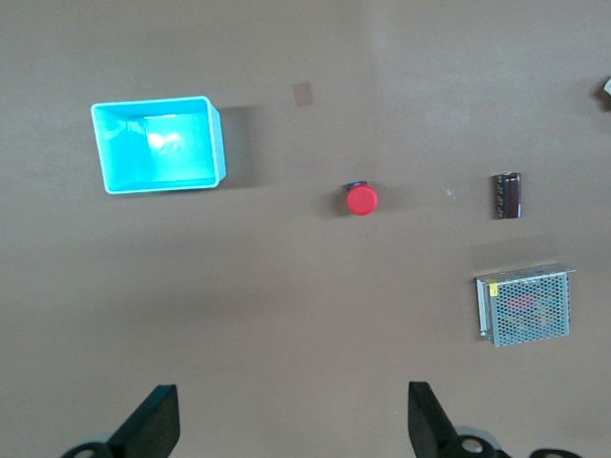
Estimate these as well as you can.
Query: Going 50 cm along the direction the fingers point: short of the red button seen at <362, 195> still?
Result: No.
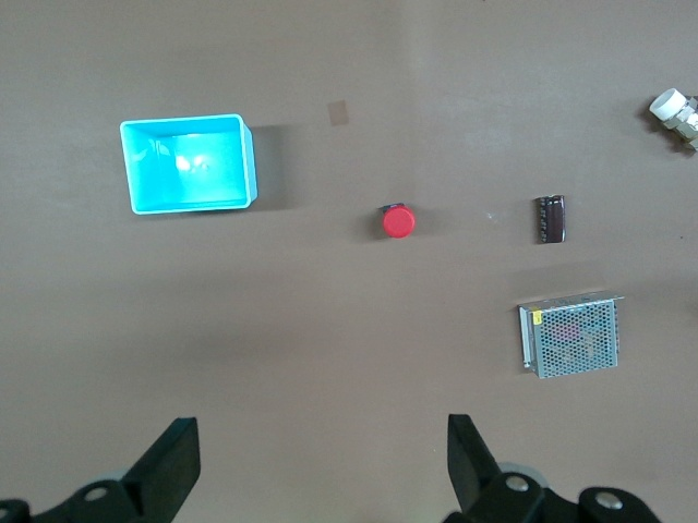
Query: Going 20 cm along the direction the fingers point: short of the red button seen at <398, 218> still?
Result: Yes.
